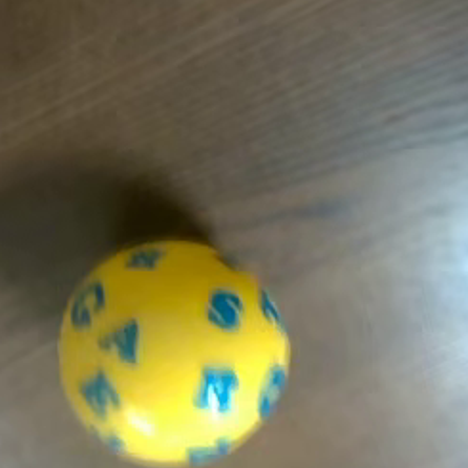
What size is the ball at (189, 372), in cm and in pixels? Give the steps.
Actual span: about 5.9 cm
Endpoints: (91, 273), (250, 433)
Apparent span = sqrt((250 - 91)^2 + (433 - 273)^2) = 226 px
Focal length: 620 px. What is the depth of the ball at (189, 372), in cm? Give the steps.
Depth = focal length * actual span / apparent span = 620 * 5.9 / 226 = 16.2 cm
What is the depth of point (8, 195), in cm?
19.5
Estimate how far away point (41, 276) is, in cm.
20.8
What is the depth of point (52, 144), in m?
0.190
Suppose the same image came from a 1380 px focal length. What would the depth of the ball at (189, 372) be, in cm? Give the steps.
Depth = focal length * actual span / apparent span = 1380 * 5.9 / 226 = 36.0 cm
